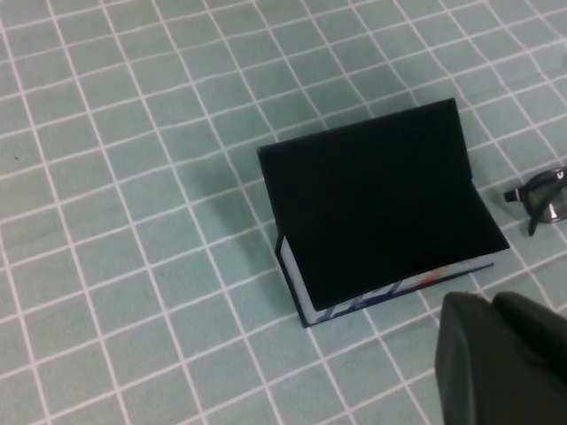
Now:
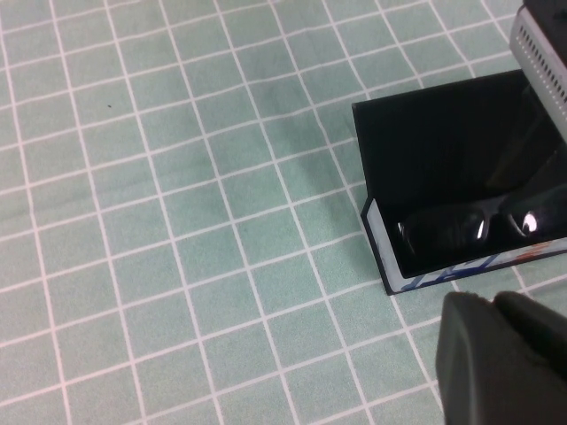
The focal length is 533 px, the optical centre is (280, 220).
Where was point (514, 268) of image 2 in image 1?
[419, 292]
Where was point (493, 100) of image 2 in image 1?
[385, 138]
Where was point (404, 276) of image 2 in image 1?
[316, 309]
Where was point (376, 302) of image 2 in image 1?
[293, 336]
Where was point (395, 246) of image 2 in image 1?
[306, 280]
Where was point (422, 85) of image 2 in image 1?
[325, 126]
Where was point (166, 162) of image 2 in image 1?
[76, 211]
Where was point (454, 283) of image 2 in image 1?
[365, 311]
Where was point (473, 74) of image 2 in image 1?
[372, 114]
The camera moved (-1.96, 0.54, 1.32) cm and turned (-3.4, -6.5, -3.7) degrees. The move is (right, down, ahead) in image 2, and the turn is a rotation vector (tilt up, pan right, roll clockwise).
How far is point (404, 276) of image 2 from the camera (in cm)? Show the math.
In image 1: (316, 309)
Lens distortion: small
Without the rotation = (316, 309) rotated by (3.4, 6.5, 3.7) degrees = (372, 282)
Shift in x = 372 − 404 = -32 px
Pixels from centre = 372 − 280 = 92 px
Depth = (focal length × move right − pixels from centre × move ahead) / shift = (533 × (-1.96) − 92 × 1.32) / (-32) = (-1044.68 − 121.44) / (-32) = -1166.12 / (-32) = 36.4 cm
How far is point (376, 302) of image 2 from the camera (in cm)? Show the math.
In image 1: (293, 336)
Lens distortion: small
Without the rotation = (293, 336) rotated by (3.4, 6.5, 3.7) degrees = (347, 307)
Shift in x = 347 − 376 = -29 px
Pixels from centre = 347 − 280 = 67 px
Depth = (focal length × move right − pixels from centre × move ahead) / shift = (533 × (-1.96) − 67 × 1.32) / (-29) = (-1044.68 − 88.44) / (-29) = -1133.12 / (-29) = 39.1 cm
